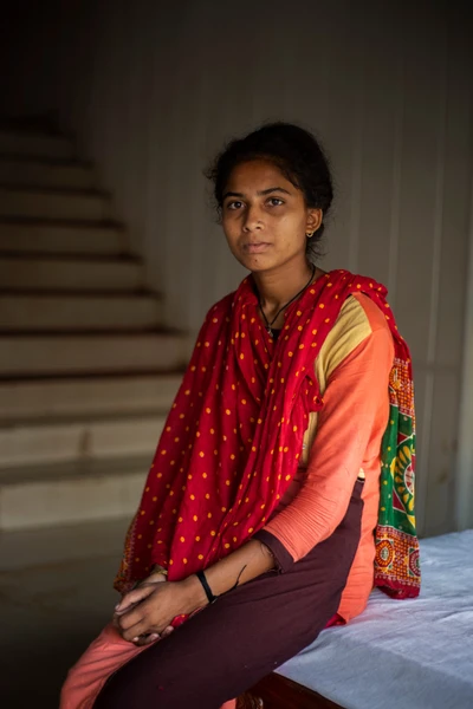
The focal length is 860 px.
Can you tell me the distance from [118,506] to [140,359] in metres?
1.14

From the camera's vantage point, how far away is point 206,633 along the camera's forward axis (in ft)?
4.58

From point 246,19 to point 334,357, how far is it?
3.38 m

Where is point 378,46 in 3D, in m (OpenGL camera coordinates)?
(0.64, 1.39, -3.90)

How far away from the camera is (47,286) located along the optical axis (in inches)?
206

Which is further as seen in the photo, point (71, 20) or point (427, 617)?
point (71, 20)

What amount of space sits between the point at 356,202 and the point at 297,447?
2.57m

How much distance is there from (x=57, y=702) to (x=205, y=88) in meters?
3.47

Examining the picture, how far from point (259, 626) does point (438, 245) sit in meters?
2.75

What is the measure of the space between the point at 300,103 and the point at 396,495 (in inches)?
110

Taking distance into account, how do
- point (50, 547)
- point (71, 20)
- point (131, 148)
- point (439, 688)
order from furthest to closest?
1. point (71, 20)
2. point (131, 148)
3. point (50, 547)
4. point (439, 688)

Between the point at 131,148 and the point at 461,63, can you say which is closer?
the point at 461,63

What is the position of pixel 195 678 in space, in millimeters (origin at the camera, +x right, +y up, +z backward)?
(-65, -515, -1372)

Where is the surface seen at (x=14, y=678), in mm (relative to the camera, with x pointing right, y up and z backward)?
(-629, -921, -2453)

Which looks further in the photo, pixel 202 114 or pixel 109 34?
pixel 109 34

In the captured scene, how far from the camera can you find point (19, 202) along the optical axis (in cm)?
565

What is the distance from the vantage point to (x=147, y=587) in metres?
1.48

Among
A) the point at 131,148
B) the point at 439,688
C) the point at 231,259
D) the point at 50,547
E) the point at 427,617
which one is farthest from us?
the point at 131,148

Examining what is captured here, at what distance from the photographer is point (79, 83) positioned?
21.1 feet

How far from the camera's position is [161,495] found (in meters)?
1.85

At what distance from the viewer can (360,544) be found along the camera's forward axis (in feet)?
5.66

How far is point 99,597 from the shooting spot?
10.1ft

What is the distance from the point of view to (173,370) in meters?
5.07
